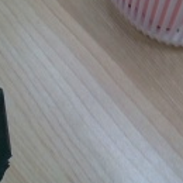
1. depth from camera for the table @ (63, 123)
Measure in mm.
208 millimeters.
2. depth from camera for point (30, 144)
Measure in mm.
202 millimeters.
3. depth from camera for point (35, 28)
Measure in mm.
245 millimeters.
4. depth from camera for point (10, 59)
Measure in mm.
231 millimeters.
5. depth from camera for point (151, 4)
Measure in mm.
202 millimeters.
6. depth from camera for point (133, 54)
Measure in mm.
234 millimeters.
